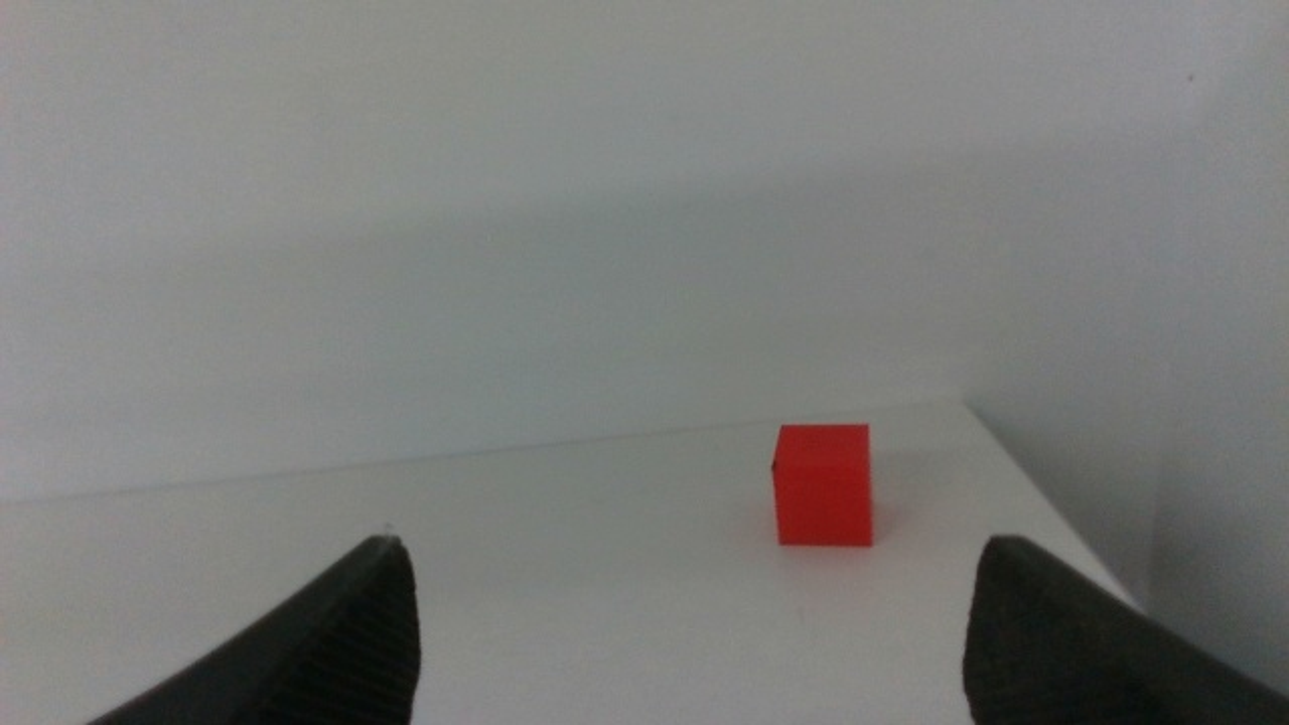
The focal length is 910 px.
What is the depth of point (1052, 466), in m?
0.684
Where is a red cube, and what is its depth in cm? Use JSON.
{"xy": [824, 484], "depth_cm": 48.2}
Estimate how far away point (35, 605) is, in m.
0.508
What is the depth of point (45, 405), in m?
0.643
